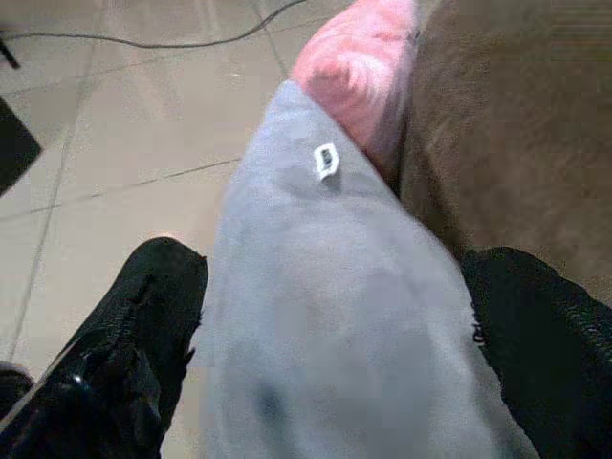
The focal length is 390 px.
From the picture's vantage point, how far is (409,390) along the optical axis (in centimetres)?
11.9

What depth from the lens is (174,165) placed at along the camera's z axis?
2.714 feet

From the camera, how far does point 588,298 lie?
72mm

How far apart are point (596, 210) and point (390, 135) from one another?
7.58 inches

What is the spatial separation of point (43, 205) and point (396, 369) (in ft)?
2.971

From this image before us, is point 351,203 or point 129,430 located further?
point 351,203

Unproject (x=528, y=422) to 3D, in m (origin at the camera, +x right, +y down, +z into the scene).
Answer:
(0.044, 0.039, 0.077)

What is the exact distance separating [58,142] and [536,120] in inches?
41.36

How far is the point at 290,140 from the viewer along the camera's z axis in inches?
9.92

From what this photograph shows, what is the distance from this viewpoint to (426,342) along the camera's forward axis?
12.8 cm

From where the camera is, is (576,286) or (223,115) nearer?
(576,286)

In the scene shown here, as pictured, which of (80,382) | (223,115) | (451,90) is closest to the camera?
(80,382)

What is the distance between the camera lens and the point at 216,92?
3.218 feet

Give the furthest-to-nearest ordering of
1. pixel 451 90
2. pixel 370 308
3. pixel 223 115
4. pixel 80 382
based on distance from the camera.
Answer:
1. pixel 223 115
2. pixel 451 90
3. pixel 370 308
4. pixel 80 382

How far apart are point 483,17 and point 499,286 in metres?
0.221

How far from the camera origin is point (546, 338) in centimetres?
7.2

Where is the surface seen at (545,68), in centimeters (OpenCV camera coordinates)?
(11.4, -7.6, 18.7)

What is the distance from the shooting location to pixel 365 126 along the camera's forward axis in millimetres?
307

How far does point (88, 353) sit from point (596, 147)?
0.183m

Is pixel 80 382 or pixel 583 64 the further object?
pixel 583 64

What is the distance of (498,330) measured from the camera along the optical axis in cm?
8.5

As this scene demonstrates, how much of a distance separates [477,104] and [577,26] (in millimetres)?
59

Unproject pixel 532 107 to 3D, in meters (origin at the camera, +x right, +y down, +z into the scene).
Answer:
(0.103, -0.055, 0.179)
